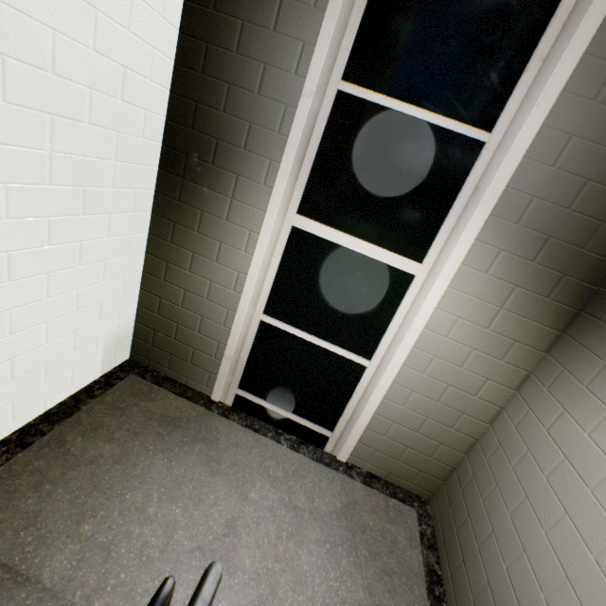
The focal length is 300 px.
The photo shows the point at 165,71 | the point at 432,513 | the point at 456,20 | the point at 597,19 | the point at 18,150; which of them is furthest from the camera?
the point at 432,513

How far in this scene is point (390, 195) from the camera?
211 centimetres

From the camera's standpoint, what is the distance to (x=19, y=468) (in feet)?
5.91

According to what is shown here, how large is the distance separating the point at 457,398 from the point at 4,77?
3.05 metres

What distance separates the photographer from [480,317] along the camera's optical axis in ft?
6.72

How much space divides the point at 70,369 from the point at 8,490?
0.77 m

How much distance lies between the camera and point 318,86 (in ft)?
6.08

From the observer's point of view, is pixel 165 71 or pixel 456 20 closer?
pixel 456 20

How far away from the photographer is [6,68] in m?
1.21

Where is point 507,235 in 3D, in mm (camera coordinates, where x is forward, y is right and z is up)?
(1862, 1254, 416)

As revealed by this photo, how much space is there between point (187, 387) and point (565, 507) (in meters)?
2.71

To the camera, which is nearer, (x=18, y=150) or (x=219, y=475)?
(x=18, y=150)

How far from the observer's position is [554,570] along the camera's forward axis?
141 cm

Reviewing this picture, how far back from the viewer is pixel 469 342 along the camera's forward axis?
6.95 feet

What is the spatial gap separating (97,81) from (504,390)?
123 inches

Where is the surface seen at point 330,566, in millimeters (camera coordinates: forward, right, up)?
(1907, 176, -1660)

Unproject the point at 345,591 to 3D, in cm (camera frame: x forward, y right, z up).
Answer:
(182, 25, -173)

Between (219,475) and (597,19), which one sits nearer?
(597,19)

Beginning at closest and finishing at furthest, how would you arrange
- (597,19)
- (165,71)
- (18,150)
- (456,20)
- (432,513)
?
(18,150), (597,19), (456,20), (165,71), (432,513)

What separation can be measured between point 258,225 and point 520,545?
246 cm

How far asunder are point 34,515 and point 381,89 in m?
3.19

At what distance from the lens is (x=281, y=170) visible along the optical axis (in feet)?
6.63

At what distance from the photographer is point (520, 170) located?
1.75m
